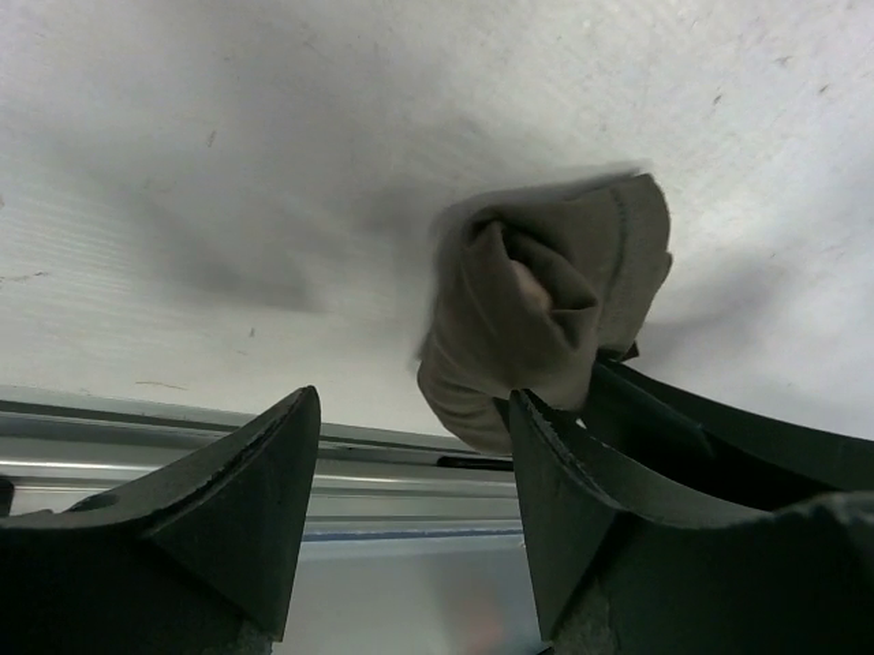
<question>distance camera the olive cloth seen at (505, 333)</question>
<answer>about 151 millimeters</answer>
<question>How far should the hand move laterally to line up with the olive cloth seen at (505, 333)?</question>
<answer>25 millimeters to the right</answer>
